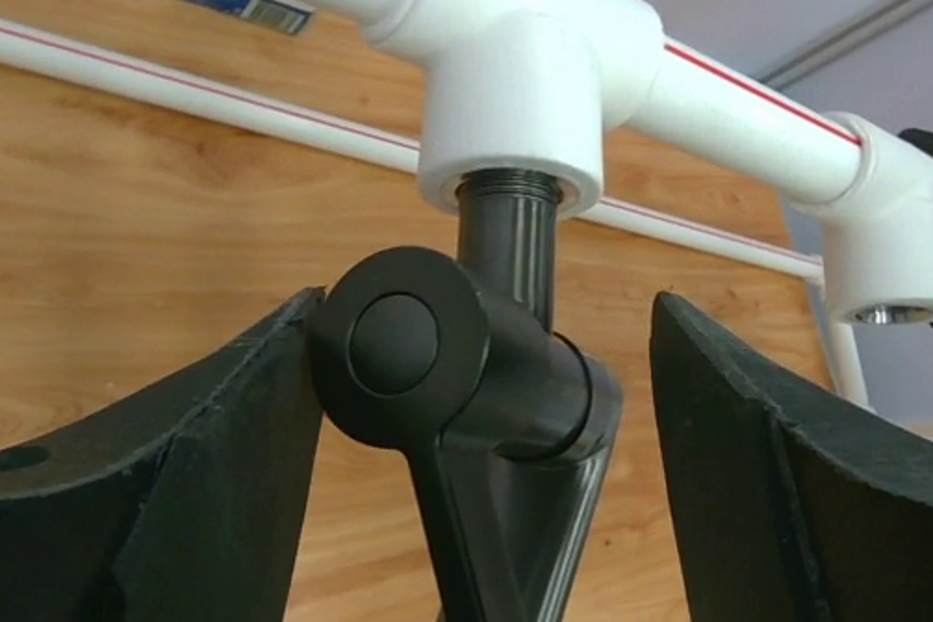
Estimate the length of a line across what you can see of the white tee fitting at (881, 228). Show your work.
Actual size ≈ 5.7 cm
Edges: (871, 323), (892, 137)
Size in pixels = √((892 − 871)² + (323 − 137)²) = 187 px
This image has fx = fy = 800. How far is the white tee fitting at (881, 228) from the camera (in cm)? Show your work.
Distance = focal length × actual size ÷ size in pixels = 800 × 5.7 ÷ 187 = 24.4 cm
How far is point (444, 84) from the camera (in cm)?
15.7
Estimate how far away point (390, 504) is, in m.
0.528
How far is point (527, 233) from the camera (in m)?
0.153
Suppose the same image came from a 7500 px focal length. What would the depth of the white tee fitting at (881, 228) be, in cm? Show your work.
Distance = focal length × actual size ÷ size in pixels = 7500 × 5.7 ÷ 187 = 228.6 cm
